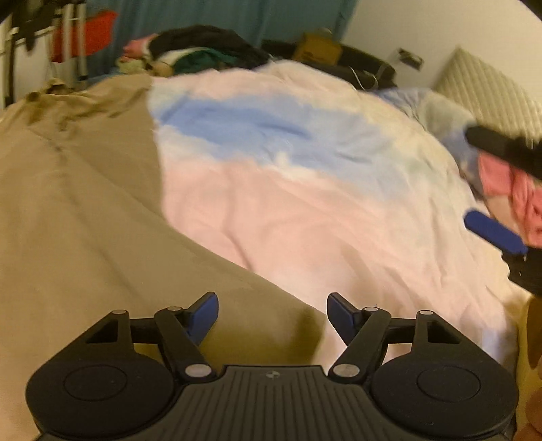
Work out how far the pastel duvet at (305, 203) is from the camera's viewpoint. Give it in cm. 31.4
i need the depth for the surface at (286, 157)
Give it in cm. 36.9
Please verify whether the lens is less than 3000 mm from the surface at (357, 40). Yep.
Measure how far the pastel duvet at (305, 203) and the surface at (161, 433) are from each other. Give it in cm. 29.6
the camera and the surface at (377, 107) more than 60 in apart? Nope.
